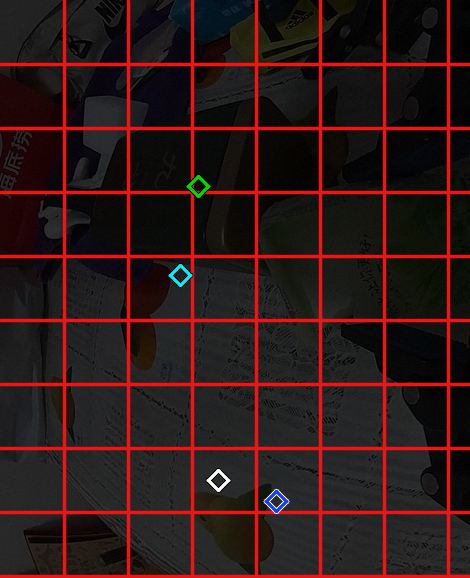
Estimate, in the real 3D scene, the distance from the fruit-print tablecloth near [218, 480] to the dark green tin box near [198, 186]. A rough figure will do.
7 in.
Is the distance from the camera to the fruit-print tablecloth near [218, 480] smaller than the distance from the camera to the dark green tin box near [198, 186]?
No.
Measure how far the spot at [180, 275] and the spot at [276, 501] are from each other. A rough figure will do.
6 in.
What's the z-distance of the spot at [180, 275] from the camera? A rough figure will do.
9 in.
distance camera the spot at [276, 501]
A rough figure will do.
6 in.
